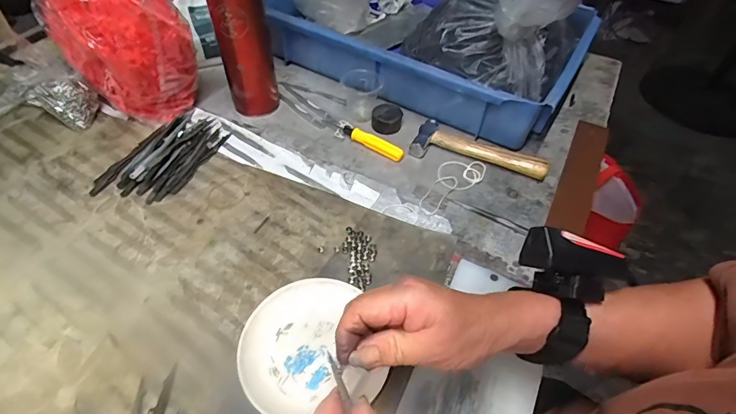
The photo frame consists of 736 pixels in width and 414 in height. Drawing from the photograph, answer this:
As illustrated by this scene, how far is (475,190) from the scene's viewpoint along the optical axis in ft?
1.565

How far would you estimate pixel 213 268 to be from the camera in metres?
0.400

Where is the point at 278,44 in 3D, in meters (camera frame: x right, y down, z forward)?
(-0.131, -0.238, 0.616)

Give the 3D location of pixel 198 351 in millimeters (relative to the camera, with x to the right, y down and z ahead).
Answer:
(-140, 119, 345)

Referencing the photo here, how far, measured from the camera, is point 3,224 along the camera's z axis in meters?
0.415

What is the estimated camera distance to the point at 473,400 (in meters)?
0.323

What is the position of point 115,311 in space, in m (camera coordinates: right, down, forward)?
(-0.220, 0.091, 0.366)

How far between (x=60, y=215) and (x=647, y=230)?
1.438 m

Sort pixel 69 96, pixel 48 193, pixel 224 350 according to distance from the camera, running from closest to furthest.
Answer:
pixel 224 350
pixel 48 193
pixel 69 96

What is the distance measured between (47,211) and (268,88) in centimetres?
27.9

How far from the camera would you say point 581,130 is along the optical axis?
0.561 metres

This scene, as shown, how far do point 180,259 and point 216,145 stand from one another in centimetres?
15.9

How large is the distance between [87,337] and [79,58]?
1.091 ft

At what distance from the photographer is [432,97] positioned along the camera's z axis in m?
0.526

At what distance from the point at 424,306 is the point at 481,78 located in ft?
1.005

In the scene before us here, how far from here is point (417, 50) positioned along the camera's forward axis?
1.779 ft

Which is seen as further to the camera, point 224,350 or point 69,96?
point 69,96

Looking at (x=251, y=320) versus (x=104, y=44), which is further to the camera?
(x=104, y=44)

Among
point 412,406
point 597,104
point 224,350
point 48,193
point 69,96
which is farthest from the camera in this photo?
point 597,104

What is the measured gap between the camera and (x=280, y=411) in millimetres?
308

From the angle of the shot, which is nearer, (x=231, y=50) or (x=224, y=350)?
(x=224, y=350)

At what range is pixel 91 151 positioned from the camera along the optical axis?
495 millimetres

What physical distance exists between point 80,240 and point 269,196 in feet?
0.606
